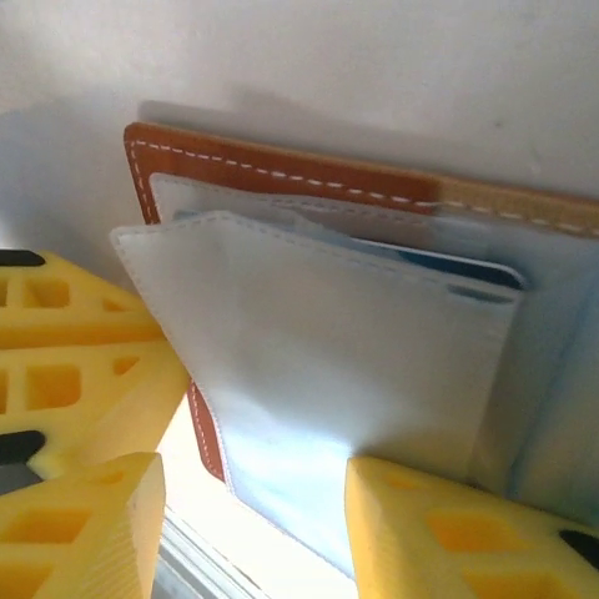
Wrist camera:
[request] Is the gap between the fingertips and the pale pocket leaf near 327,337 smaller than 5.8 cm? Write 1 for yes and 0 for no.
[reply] 1
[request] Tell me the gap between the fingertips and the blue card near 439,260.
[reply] The fingertips are 2.2 in from the blue card near 439,260.
